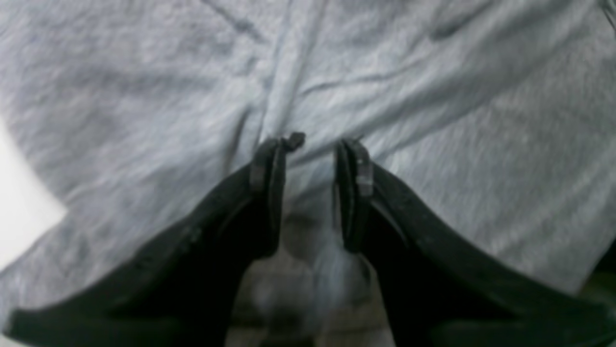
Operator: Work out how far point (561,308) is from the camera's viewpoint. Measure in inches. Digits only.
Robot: 1.8
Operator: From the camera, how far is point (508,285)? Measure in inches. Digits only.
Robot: 2.0
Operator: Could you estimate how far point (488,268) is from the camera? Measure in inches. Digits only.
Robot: 2.1
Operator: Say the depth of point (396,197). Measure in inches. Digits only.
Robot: 3.0
